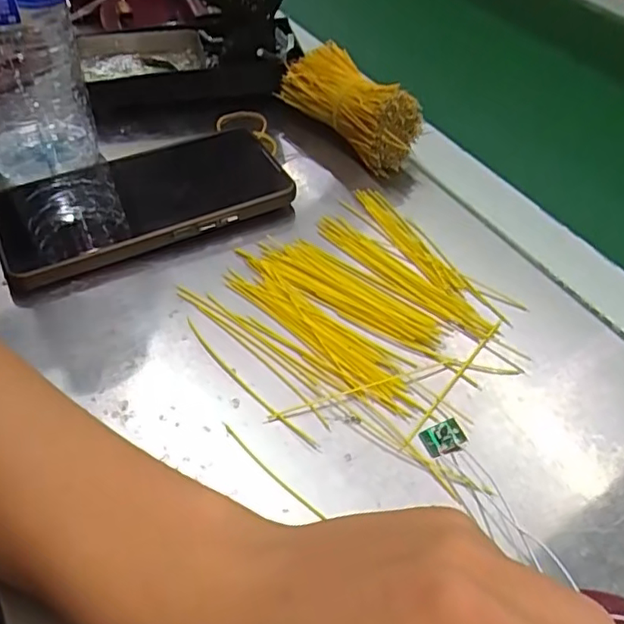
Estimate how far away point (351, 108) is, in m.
0.374
